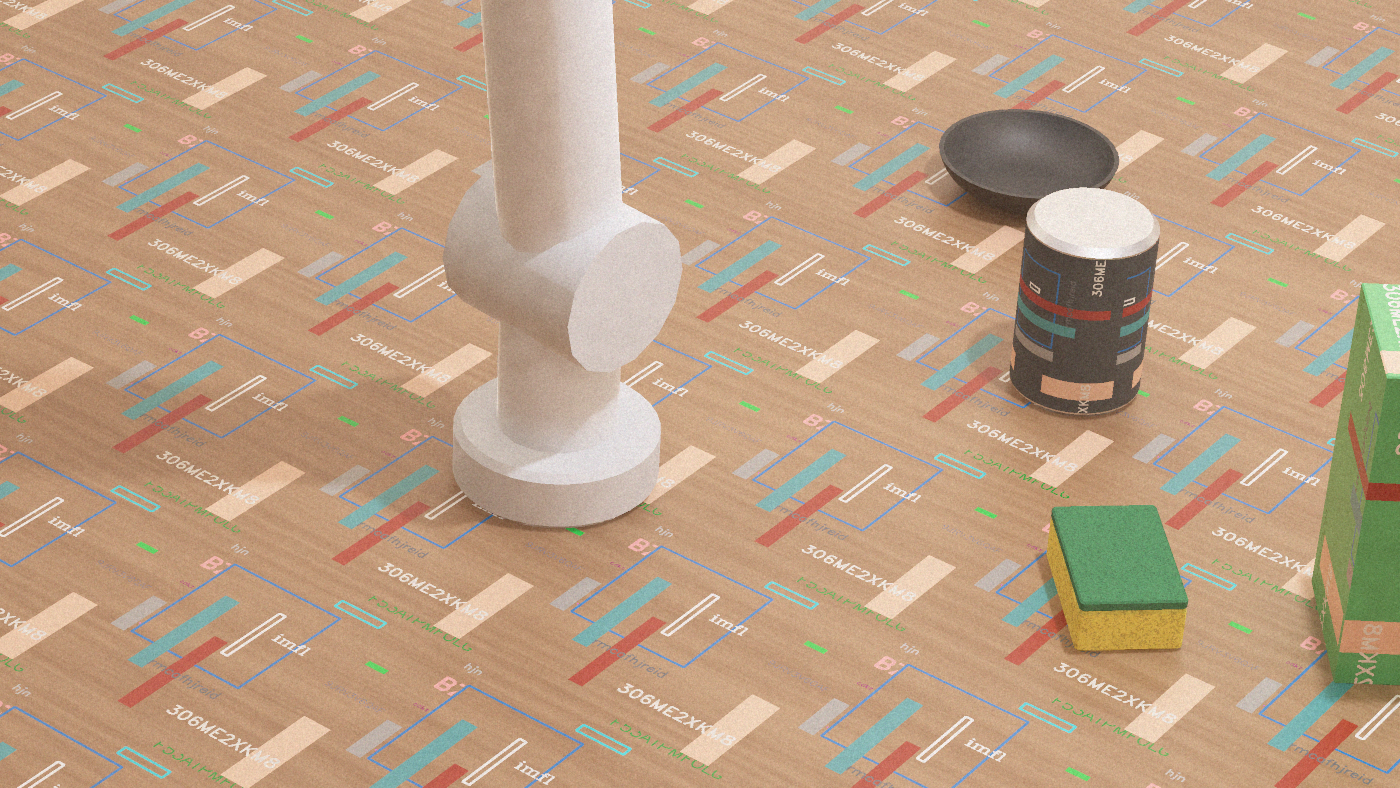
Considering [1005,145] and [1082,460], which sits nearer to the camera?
[1082,460]

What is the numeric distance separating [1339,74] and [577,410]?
2.363 feet

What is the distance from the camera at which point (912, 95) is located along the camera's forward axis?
2.446 m

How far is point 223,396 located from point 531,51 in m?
0.344

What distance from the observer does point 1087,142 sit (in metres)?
2.365

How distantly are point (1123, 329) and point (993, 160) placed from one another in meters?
0.286

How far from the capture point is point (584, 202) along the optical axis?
6.358ft

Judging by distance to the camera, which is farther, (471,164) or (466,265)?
(471,164)

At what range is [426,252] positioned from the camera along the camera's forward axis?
2255 mm

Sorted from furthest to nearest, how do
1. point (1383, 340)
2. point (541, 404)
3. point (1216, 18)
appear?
point (1216, 18) → point (541, 404) → point (1383, 340)

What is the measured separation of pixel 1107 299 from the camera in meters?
2.095

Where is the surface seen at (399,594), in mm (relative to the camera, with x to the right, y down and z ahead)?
(-155, 103, 1969)

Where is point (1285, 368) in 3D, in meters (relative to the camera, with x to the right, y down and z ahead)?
(0.336, -0.015, 2.194)

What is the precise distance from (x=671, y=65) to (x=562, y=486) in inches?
20.86

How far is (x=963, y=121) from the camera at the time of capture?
236.4cm

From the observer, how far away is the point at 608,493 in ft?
6.622

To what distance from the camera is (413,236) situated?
89.36 inches
